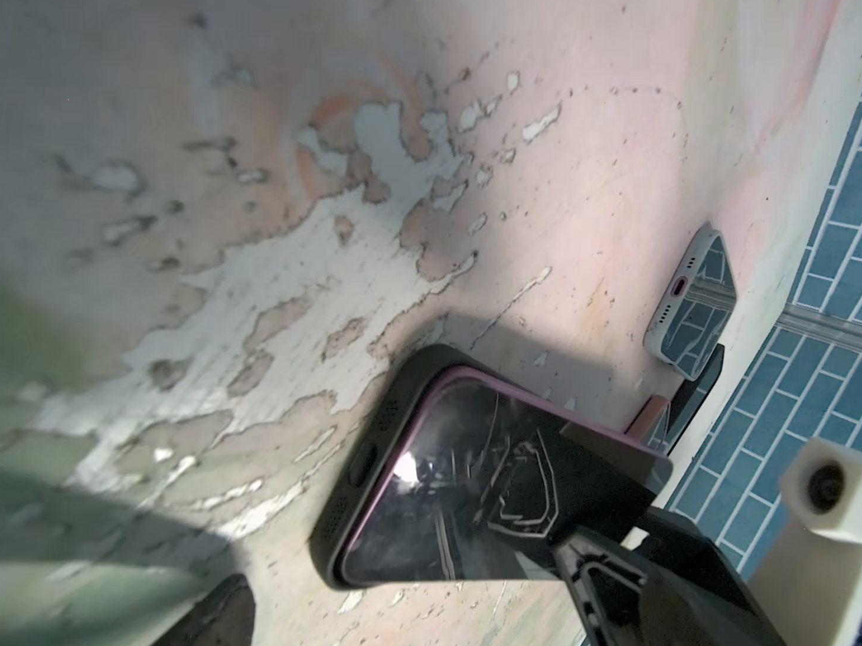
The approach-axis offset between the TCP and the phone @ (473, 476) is 3.5 cm.
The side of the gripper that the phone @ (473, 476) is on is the right.
